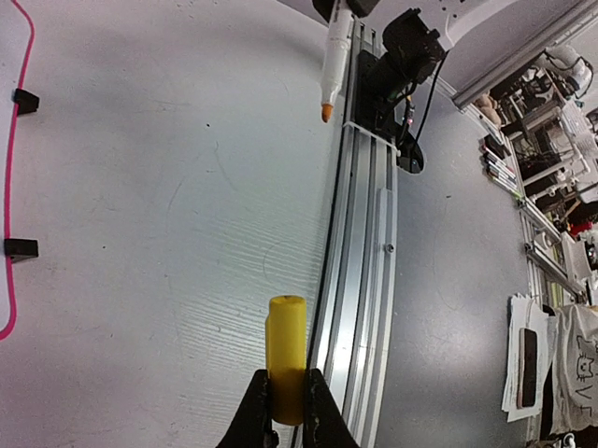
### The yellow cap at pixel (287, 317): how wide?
0.4 inches or so.

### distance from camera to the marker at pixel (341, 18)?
4.3 inches from the camera.

